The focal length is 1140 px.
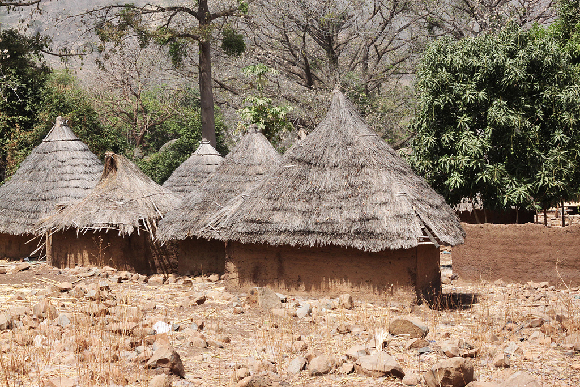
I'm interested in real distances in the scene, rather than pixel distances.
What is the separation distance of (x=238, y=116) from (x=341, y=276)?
37247 millimetres

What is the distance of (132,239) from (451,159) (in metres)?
7.29

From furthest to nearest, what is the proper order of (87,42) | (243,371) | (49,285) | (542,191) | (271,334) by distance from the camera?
(87,42) → (542,191) → (49,285) → (271,334) → (243,371)

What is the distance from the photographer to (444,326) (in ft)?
51.4

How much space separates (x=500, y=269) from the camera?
2248 cm

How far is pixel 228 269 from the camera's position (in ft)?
67.4

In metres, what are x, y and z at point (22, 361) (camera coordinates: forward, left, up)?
(10.35, 2.42, -1.52)

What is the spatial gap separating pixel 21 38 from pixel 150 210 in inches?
663

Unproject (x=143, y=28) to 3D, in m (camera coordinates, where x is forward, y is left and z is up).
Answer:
(38.22, 4.92, 5.54)

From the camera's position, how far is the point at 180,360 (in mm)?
10883

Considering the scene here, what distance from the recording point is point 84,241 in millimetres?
25203

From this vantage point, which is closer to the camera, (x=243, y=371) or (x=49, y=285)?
(x=243, y=371)

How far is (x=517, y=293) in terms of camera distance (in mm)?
19719

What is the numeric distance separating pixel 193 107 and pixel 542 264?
41.3 metres

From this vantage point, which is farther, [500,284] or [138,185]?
[138,185]

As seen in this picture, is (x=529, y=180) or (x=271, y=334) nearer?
(x=271, y=334)

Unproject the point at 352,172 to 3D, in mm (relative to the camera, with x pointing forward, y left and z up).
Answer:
(19156, -1041, 352)

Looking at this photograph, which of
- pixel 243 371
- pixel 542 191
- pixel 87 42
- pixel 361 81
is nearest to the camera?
pixel 243 371

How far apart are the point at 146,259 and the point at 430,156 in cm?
681

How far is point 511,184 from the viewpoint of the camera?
935 inches

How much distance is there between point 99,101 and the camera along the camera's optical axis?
51.5 m

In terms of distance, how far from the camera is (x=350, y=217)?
18250 mm

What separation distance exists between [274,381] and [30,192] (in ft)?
73.0
